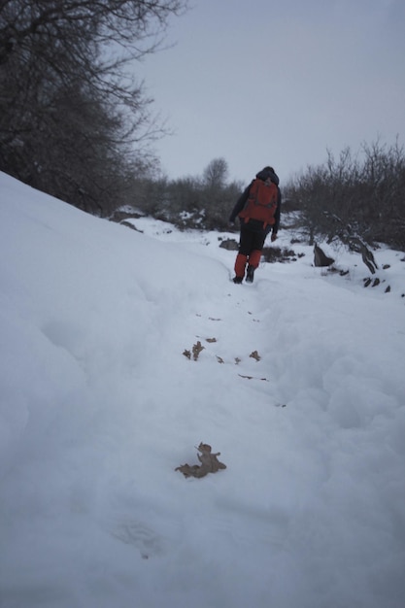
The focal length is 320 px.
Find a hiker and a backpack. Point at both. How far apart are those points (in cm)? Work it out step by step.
Hiker: pixel (256, 220), depth ≈ 465.8 cm
Backpack: pixel (260, 202), depth ≈ 455.9 cm
Offset across the image ≈ 24.4 cm
Depth offset = 465.8 − 455.9 = 9.9 cm
Total distance = √(offset across the image² + depth offset²) = √(24.4² + 9.9²) = 26.3 cm
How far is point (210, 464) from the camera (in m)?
1.644
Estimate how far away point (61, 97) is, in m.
5.278
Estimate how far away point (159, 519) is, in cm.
146.3
